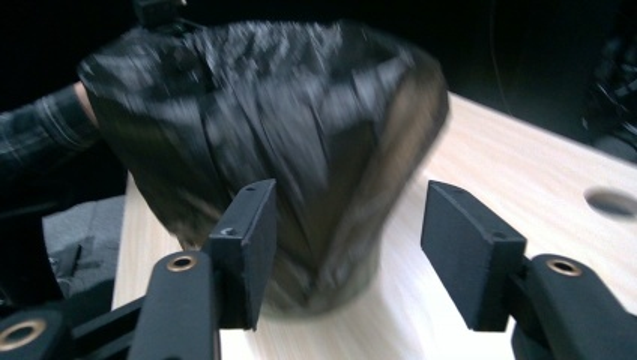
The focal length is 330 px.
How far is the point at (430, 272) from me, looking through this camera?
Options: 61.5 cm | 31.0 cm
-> 31.0 cm
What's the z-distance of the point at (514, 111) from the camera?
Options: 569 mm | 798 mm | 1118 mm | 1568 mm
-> 1568 mm
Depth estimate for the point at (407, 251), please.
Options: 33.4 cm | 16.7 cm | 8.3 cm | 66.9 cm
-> 33.4 cm
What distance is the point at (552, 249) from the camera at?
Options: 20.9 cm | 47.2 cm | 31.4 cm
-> 31.4 cm
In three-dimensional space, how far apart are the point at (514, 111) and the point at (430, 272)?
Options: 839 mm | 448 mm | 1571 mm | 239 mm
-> 1571 mm
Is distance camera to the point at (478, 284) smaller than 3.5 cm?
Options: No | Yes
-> No
